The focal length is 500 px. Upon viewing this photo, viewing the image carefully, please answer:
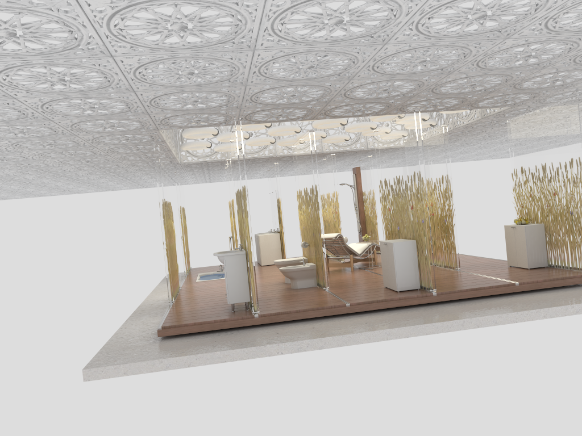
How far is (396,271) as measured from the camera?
7.33 metres

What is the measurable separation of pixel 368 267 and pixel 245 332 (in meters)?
4.85

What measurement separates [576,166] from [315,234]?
4.09 meters

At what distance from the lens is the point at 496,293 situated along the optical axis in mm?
7109

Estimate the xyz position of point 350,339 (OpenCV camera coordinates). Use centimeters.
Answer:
(69, 141, 584)

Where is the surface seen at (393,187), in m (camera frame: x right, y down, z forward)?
(1.65, -0.50, 8.10)

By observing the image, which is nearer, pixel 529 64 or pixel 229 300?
pixel 529 64

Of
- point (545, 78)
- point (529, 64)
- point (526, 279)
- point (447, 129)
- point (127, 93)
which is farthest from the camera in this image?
point (447, 129)

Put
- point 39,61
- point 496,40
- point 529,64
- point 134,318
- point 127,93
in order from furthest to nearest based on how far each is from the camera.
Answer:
point 134,318, point 529,64, point 127,93, point 496,40, point 39,61

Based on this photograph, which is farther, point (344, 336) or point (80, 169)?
point (80, 169)

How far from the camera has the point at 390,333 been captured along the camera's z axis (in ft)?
19.4

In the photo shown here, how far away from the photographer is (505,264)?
30.1ft

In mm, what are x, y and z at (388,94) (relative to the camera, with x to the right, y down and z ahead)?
(1337, -1695, 6913)

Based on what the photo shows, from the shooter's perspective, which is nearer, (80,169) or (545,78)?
(545,78)

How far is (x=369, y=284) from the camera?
8.37 meters

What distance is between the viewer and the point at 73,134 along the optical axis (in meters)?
7.62

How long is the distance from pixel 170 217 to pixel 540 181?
640 centimetres

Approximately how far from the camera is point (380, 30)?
14.2 ft

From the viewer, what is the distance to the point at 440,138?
907cm

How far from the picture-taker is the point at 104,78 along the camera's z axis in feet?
16.2

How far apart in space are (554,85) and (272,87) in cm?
432

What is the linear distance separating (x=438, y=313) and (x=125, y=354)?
3.89 metres

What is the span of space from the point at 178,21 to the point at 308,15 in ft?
3.20
